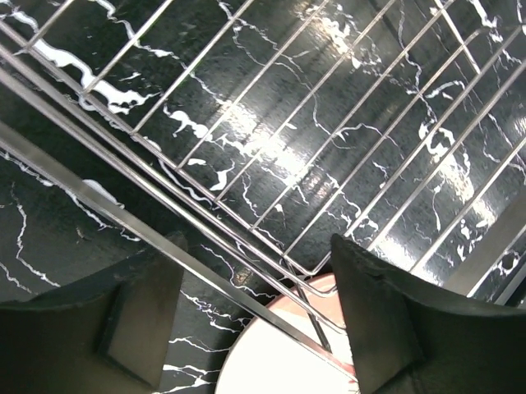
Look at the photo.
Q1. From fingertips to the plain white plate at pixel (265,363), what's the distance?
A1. approx. 0.153 m

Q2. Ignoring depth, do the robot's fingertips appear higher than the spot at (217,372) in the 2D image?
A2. yes

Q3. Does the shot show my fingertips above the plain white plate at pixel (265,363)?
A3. yes

